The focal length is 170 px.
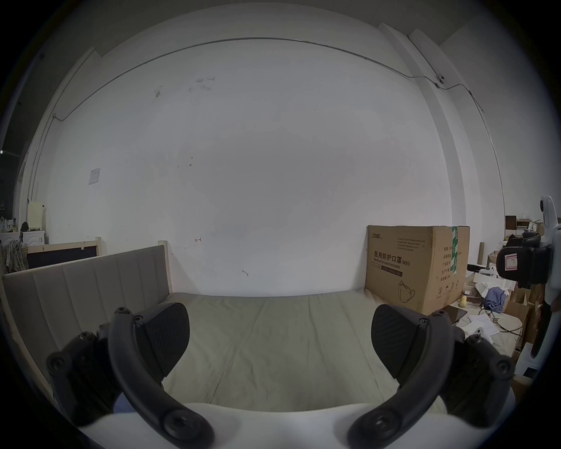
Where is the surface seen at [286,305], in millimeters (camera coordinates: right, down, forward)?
(37, 497, 961)

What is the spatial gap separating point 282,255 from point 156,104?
6.117 feet

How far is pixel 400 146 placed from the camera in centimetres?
121.5

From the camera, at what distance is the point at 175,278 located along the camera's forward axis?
1053 millimetres

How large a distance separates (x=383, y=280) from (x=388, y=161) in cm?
101.0

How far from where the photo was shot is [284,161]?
1.130 meters

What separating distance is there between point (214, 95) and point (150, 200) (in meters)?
1.035

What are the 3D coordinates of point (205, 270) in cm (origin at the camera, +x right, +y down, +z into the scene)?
(-53.8, 32.2, 107.9)

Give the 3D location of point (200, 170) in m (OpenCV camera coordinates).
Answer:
(-0.582, -0.400, 1.080)

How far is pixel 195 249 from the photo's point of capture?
3.527 feet

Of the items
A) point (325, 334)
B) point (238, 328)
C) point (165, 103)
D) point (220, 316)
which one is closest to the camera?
point (325, 334)

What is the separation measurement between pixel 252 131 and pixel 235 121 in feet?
0.577

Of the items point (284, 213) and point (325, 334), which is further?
point (284, 213)

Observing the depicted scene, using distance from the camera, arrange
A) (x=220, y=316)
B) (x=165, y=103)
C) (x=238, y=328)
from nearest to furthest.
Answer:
1. (x=238, y=328)
2. (x=220, y=316)
3. (x=165, y=103)

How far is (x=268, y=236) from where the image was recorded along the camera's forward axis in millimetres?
1120

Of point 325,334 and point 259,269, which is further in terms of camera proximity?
point 259,269

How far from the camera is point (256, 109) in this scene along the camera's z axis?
43.86 inches

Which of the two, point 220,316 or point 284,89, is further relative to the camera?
point 284,89

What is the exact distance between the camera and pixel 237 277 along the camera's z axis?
1.100 metres

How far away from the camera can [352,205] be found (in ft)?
3.847

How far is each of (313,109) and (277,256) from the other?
1209 millimetres

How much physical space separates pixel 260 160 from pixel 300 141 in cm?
33.8

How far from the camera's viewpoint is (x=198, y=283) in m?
1.072
